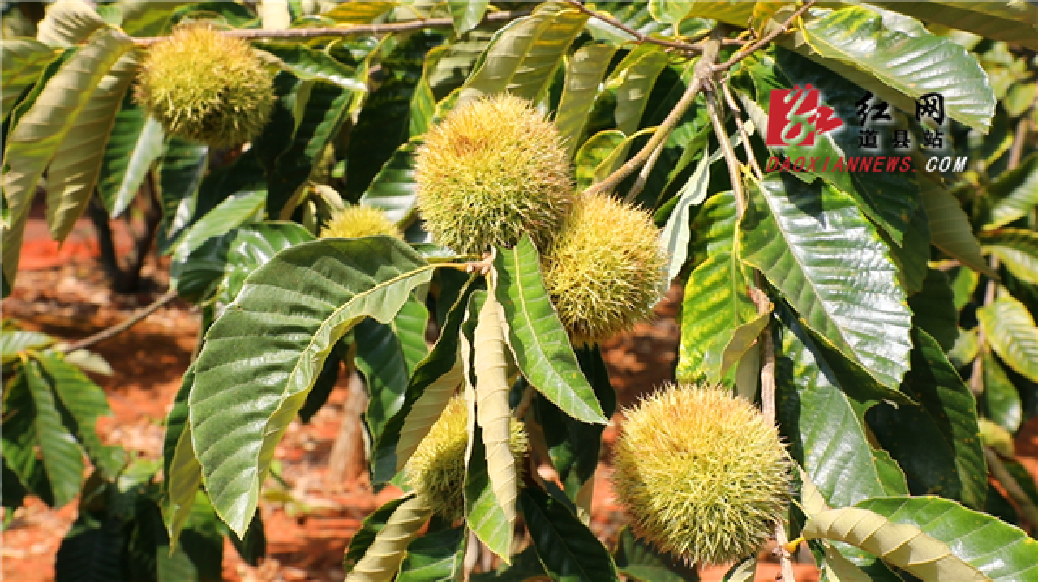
Query: Give your best guess for how wide the spiky green chestnut husk at column 701, row 474 is. (in m) Leave out the unit.
Result: 0.066
Query: Give the depth of the serrated green leaf at column 287, row 354 relative to the camera. (in m) Leave out the unit.
Result: 0.453
Query: What's the camera's distance to the yellowing leaf at column 495, row 404? (in m) Leave out the unit.
Result: 0.429
